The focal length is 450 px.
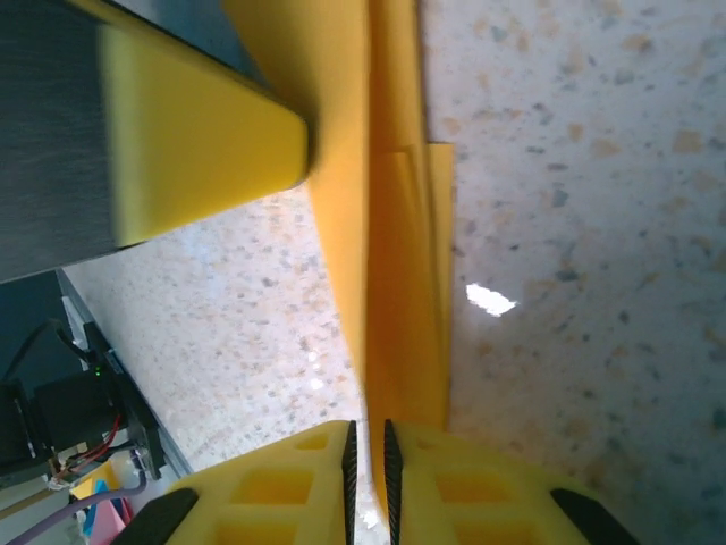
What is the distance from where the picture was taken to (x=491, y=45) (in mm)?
67

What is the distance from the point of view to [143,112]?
0.234 ft

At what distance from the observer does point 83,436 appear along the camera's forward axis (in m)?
0.388

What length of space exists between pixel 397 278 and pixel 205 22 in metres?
0.099

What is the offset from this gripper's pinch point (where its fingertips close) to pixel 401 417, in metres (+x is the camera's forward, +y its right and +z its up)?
(0.008, 0.007, 0.003)

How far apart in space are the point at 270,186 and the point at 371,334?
0.128 feet

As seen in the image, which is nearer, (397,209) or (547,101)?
(547,101)

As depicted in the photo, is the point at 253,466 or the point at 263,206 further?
the point at 263,206

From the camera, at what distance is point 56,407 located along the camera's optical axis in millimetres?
383

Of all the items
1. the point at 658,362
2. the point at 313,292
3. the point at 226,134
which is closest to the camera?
the point at 658,362

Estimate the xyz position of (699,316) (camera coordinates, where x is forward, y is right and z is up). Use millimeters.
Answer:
(56, 42, -5)

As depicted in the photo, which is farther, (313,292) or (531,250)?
(313,292)

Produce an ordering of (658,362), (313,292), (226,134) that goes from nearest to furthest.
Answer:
1. (658,362)
2. (226,134)
3. (313,292)

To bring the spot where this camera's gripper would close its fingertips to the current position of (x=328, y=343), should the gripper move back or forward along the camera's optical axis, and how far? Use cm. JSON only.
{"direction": "forward", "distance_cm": 3.2}

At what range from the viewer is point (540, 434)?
7.9cm

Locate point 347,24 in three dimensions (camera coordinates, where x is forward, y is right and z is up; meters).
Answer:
(0.081, -0.003, 0.047)

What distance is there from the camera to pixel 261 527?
5.8 cm

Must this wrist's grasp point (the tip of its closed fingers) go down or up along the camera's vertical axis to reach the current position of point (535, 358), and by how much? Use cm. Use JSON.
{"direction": "up", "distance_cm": 2.1}

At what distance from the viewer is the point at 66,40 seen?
6.6cm

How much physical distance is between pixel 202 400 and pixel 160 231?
0.181m

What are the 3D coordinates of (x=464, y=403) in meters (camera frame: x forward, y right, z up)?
(0.091, 0.020, -0.026)

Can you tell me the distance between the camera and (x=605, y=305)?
2.52 inches

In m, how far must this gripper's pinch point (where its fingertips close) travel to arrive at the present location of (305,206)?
0.060

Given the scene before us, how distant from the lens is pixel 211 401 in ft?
0.737

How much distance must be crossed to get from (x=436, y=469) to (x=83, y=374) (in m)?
0.446
